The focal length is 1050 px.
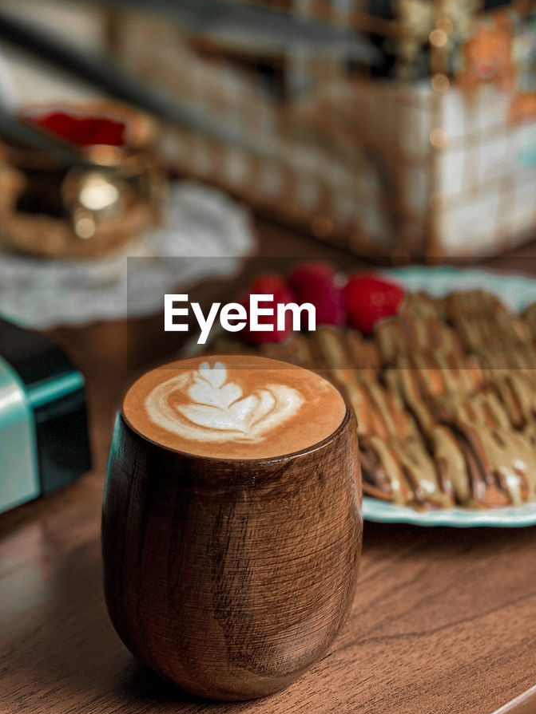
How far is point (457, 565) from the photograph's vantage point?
51cm

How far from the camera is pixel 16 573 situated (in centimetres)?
51

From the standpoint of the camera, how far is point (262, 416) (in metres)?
0.38

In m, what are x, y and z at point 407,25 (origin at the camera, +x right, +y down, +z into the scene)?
(0.11, -0.25, 0.78)

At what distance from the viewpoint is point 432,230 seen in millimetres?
813

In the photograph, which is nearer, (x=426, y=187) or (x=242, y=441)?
(x=242, y=441)

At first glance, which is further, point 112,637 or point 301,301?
point 301,301

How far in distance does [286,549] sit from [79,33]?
37.1 inches

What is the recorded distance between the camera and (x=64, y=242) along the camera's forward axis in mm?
825

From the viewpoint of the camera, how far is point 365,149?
86 centimetres

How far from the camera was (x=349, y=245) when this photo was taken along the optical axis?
885 millimetres

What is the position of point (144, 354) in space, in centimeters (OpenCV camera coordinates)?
(-9, 0, 72)

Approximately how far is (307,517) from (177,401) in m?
0.07

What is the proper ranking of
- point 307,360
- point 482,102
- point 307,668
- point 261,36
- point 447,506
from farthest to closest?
1. point 482,102
2. point 307,360
3. point 447,506
4. point 307,668
5. point 261,36

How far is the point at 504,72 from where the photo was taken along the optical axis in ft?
2.64

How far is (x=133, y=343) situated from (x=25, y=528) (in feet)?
0.72

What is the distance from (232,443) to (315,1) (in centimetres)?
64

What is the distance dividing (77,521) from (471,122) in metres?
0.45

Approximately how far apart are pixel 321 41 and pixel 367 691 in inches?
10.2

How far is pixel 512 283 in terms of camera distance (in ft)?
2.30

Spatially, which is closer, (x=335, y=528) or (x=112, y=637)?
(x=335, y=528)

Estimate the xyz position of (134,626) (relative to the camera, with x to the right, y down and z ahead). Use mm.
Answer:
(-50, 100, 392)

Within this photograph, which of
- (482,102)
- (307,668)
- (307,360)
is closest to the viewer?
(307,668)
